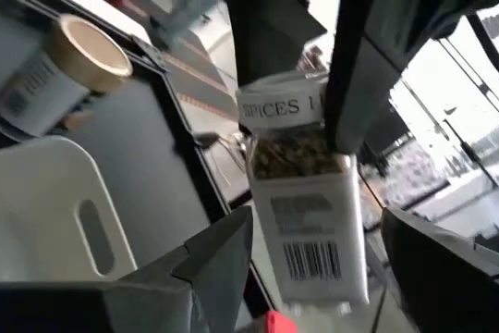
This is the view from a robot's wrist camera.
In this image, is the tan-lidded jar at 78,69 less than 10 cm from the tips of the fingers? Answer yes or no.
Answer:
no
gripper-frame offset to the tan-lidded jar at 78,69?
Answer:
left: 18.1 cm, up: 4.6 cm and forward: 14.9 cm
